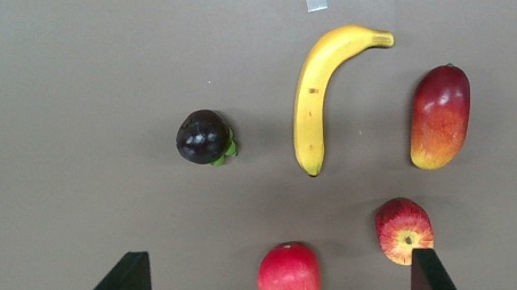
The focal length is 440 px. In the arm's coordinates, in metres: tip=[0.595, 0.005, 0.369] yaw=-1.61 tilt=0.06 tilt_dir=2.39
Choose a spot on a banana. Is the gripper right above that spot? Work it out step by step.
Banana: pixel (310, 96)
Where the gripper would land: (313, 109)
Error right in the picture ≈ -0.003 m
Error up in the picture ≈ 0.015 m
Picture right, in the arm's axes = (cos(yaw), sin(yaw)) = (cos(-1.61), sin(-1.61)) = (-0.039, -0.999)
Picture up, in the arm's axes = (-sin(yaw), cos(yaw)) = (0.999, -0.039)
Move = error right × picture right + error up × picture up = -0.003 × (-0.039, -0.999) + 0.015 × (0.999, -0.039) = (0.015, 0.002) m
New position = tip + move = (0.595, 0.005) + (0.015, 0.002) = (0.610, 0.007) m
Distance to move = √(0.015² + 0.002²) = 0.015 m
Lined up (within 0.02 m)? 0.015 < 0.02, so yes
